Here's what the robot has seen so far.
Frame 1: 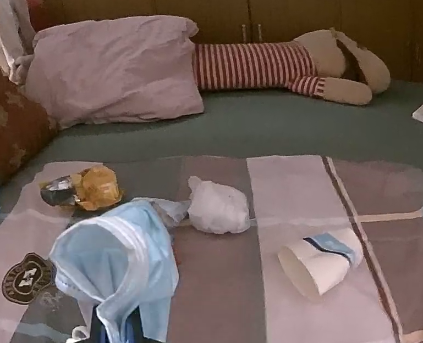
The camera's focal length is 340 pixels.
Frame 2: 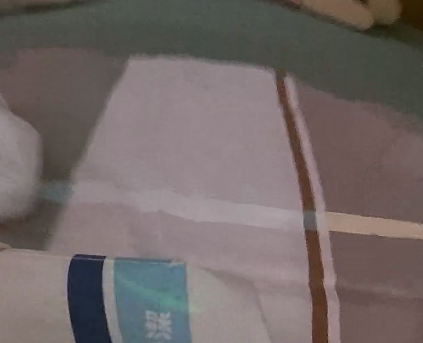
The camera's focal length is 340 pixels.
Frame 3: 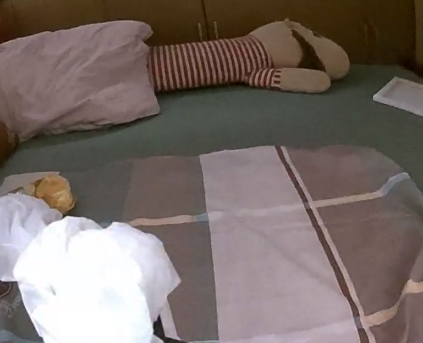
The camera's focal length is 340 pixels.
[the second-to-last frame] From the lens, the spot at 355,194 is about 0.228m away.
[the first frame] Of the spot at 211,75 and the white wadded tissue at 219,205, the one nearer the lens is the white wadded tissue at 219,205.
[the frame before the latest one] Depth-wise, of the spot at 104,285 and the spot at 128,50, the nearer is the spot at 104,285.
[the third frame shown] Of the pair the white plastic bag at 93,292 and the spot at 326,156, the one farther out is the spot at 326,156.
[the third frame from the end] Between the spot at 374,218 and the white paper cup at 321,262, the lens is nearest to the white paper cup at 321,262.
